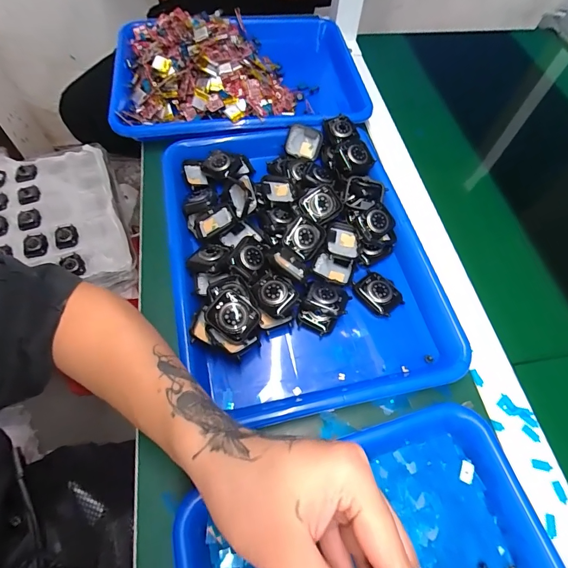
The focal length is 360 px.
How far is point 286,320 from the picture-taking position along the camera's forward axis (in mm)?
336

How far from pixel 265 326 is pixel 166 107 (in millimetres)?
321

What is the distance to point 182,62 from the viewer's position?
1.495ft

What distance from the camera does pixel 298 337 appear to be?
0.345m

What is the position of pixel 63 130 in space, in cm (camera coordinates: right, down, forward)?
(-76.8, -53.4, 126.5)

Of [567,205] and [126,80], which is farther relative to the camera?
[567,205]

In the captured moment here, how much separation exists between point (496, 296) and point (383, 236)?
4.612 ft

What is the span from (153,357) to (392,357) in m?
0.210

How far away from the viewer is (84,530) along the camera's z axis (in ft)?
1.081

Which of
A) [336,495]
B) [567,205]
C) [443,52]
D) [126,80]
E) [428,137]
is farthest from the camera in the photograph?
[567,205]

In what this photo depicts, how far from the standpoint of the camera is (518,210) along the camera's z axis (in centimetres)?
183.7

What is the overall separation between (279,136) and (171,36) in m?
0.215

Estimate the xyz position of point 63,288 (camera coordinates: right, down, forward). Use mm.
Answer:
(-187, 3, 307)

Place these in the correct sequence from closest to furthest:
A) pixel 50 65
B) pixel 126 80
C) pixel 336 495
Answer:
pixel 336 495 → pixel 126 80 → pixel 50 65

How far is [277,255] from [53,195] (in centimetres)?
56.4

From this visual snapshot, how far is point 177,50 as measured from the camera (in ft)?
1.569

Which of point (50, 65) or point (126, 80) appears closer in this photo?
point (126, 80)

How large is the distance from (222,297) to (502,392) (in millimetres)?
267

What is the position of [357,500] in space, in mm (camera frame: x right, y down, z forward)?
(34, 101, 169)

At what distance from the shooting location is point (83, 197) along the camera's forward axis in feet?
2.308

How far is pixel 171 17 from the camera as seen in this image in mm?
491

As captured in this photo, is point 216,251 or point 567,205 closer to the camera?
point 216,251

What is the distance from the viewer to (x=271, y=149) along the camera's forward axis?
45.0 centimetres
